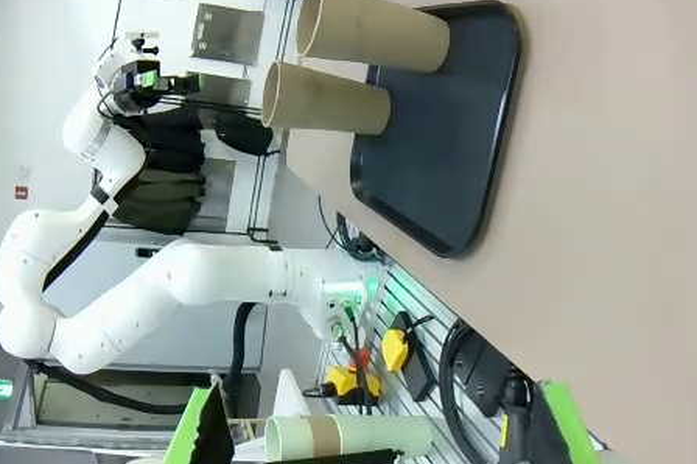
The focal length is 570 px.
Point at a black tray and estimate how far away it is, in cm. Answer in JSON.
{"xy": [422, 173], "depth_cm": 64.3}
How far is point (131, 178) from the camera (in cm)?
105.7
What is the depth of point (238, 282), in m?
0.98
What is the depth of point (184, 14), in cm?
391.4
